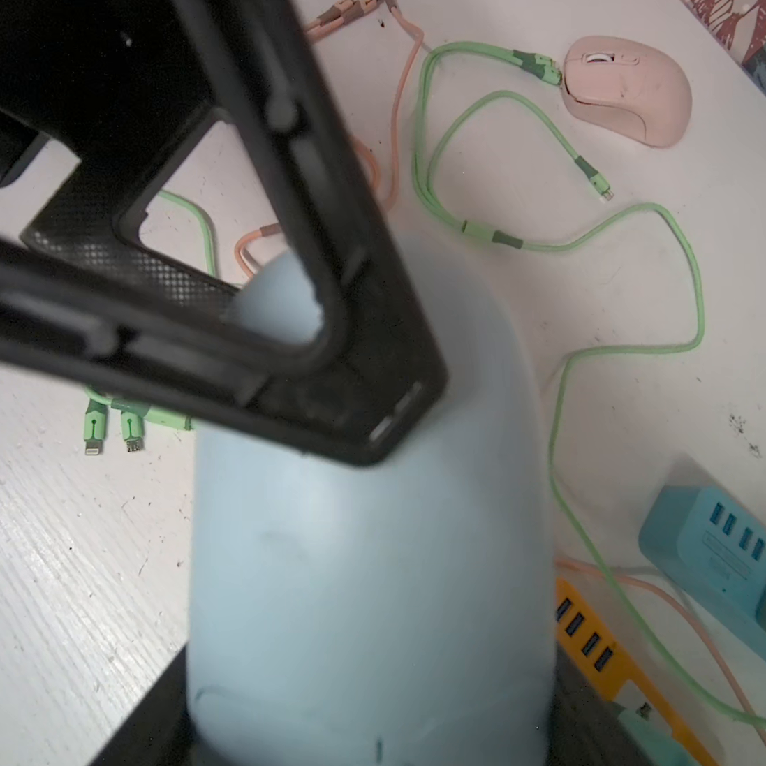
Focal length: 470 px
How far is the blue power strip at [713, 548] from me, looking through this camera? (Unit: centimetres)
Roughly 27.3 cm.
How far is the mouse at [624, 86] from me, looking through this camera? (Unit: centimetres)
Roughly 33.9 cm.
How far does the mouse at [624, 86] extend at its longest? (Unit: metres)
Roughly 0.102 m.
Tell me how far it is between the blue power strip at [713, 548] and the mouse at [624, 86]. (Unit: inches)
Roughly 11.7 in.
